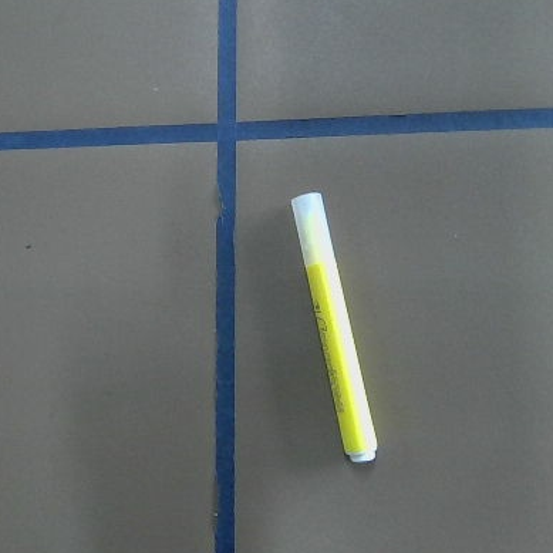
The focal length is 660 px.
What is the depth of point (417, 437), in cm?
32.3
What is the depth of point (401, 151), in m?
0.34
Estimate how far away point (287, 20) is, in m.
0.35
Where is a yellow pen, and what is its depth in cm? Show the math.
Location: (336, 330)
Endpoints: (305, 195), (363, 462)
Span in pixels = sqrt((363 - 305)**2 + (462 - 195)**2) = 273 px
Real span ~ 13.3 cm
Depth = focal length * real span / span in pixels = 660 * 13.3 / 273 = 32.2 cm
